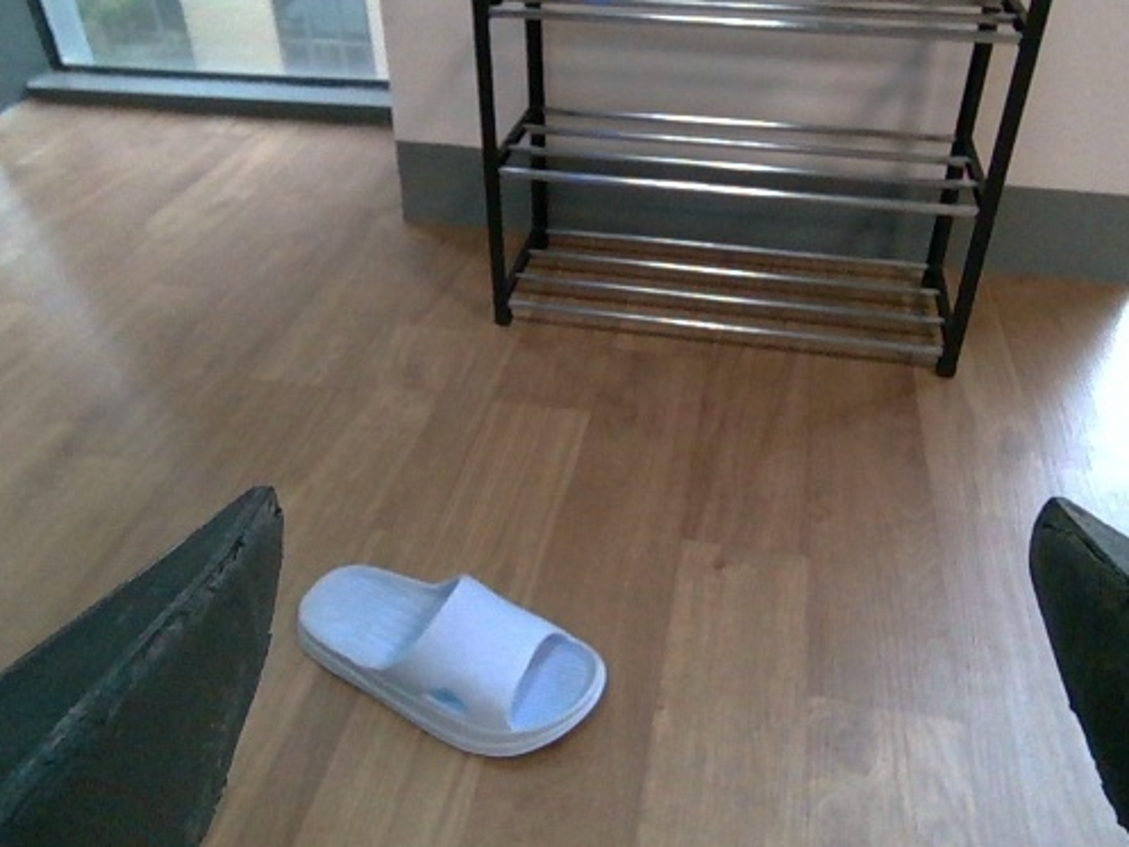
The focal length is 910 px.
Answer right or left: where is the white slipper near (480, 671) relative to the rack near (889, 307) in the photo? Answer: Left.
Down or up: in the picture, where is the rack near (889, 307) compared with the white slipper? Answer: Up.
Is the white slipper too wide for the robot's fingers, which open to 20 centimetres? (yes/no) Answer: No.
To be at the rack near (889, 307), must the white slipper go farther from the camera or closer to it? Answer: Farther.
